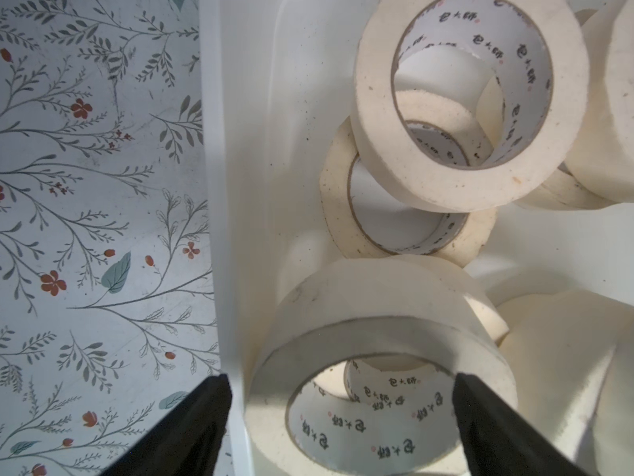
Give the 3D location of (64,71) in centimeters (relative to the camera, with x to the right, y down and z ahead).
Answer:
(-18.7, -11.7, 21.6)

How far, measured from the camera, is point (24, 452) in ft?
0.760

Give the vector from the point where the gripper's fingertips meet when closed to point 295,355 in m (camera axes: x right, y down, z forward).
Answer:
(-0.015, -0.011, 0.000)

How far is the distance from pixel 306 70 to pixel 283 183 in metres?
0.080

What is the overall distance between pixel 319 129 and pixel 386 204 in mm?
73

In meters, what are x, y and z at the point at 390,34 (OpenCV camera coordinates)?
(0.036, -0.092, 0.126)

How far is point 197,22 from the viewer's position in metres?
0.207

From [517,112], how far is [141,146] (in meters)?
0.257

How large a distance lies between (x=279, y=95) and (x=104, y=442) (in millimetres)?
289

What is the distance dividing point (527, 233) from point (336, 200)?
0.153m

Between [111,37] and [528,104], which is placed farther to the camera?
[111,37]

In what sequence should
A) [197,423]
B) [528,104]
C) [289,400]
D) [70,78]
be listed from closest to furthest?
[197,423]
[289,400]
[528,104]
[70,78]

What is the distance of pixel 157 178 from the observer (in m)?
0.215

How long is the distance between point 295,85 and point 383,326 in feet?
0.586

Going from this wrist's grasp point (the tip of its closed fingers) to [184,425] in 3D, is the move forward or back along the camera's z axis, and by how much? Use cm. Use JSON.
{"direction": "back", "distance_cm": 2.1}

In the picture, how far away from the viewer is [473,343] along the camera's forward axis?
0.295 ft

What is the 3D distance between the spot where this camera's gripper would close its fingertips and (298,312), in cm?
2.9

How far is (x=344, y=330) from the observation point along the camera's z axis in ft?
0.298

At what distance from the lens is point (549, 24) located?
0.121 metres

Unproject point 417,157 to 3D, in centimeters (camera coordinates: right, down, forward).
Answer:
(5.0, -3.7, 12.7)

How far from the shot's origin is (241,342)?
0.122 m

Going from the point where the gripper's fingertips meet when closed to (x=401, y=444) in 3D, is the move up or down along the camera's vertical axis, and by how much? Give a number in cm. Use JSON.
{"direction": "down", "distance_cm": 3.6}

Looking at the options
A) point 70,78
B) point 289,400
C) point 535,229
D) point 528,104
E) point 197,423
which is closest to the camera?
point 197,423

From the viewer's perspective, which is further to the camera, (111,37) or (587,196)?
(111,37)

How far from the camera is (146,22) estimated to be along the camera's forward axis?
210 millimetres

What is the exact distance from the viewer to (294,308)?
10.8 centimetres

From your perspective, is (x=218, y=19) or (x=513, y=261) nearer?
(x=218, y=19)
